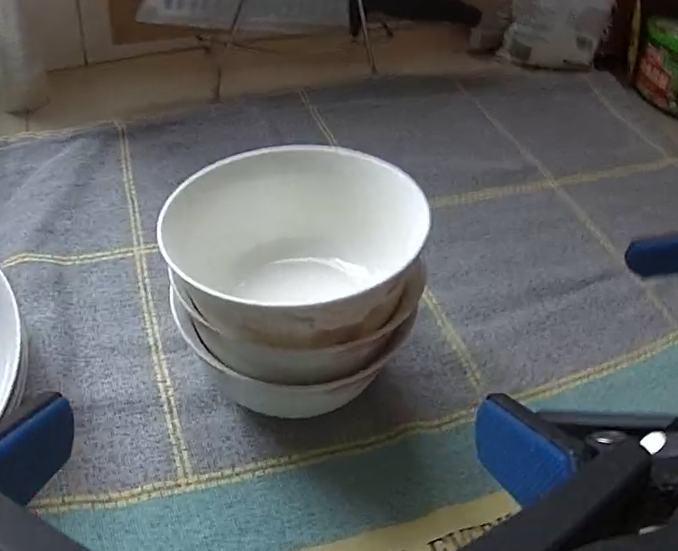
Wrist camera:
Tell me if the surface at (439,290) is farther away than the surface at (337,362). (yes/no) Yes
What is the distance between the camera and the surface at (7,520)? About 7 centimeters
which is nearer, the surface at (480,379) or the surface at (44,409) The surface at (44,409)
